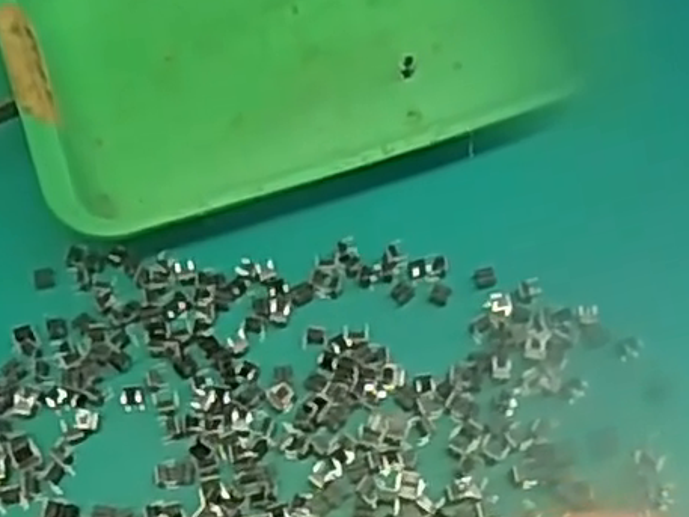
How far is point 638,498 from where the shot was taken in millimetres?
295

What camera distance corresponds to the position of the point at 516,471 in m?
0.30

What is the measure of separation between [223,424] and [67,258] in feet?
0.28

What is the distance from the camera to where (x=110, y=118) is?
36.0cm

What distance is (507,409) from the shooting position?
1.018 feet

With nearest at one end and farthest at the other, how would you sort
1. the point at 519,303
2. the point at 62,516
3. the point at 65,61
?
the point at 62,516
the point at 519,303
the point at 65,61

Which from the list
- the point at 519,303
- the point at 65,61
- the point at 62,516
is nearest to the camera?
the point at 62,516

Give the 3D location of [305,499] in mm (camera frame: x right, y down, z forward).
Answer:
(-12, 73, 292)

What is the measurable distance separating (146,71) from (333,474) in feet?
0.56

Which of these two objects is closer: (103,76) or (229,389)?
(229,389)

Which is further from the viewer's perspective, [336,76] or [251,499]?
[336,76]

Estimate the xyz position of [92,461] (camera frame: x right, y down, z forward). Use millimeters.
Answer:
(-79, 64, 300)

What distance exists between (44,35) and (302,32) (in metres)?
0.10

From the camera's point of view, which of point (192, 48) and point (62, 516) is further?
point (192, 48)

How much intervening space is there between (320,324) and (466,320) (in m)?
0.05

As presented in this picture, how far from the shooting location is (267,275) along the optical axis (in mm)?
331

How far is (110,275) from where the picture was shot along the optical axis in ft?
1.09

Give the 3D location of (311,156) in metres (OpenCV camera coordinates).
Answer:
(-0.012, -0.038, 0.364)

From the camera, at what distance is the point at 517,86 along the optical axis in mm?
378

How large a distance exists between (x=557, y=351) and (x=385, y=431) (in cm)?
6.3

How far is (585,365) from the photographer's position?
31.7 cm

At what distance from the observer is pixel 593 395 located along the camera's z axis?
313 mm
